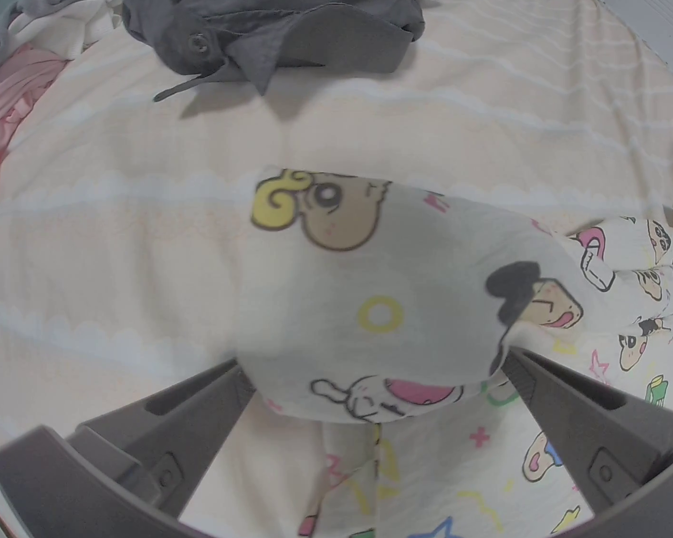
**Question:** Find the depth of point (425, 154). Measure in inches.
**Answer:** The camera is 4.7 inches from point (425, 154).

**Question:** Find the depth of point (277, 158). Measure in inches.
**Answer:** The camera is 4.5 inches from point (277, 158).

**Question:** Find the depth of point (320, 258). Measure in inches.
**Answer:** The camera is 2.8 inches from point (320, 258).

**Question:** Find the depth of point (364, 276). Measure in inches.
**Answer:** The camera is 2.7 inches from point (364, 276).

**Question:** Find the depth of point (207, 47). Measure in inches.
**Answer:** The camera is 3.3 inches from point (207, 47).

